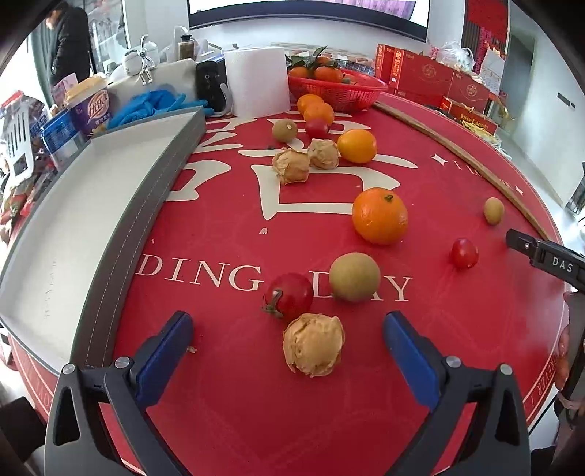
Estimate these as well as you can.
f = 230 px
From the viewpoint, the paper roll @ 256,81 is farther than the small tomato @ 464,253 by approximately 10.0 cm.
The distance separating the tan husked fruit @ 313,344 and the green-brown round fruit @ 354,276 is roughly 3.9 cm.
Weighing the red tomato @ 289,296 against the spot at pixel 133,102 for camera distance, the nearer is the red tomato @ 289,296.
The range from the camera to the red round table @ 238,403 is 8.9 cm.
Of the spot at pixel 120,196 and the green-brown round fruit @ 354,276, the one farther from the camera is the spot at pixel 120,196.
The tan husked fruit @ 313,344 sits 8.6 cm from the camera.
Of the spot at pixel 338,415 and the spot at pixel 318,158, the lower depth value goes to the spot at pixel 338,415.
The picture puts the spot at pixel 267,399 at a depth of 9.0 cm.
